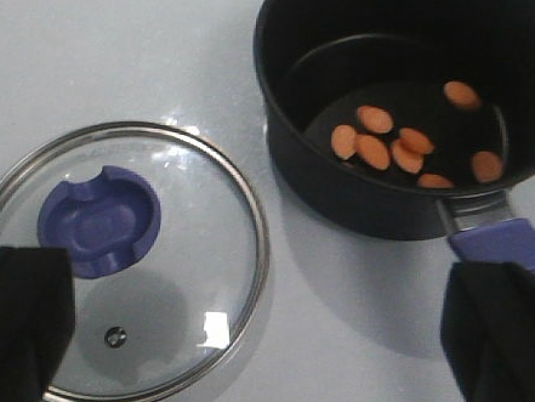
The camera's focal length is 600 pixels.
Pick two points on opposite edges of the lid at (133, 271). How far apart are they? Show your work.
True size: about 17.0 cm
Edges: (48, 143), (202, 374)
Apparent size = sqrt((202 - 48)^2 + (374 - 143)^2) = 278 px
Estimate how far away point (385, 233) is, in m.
0.336
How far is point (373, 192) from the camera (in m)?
0.283
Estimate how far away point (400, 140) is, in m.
0.376
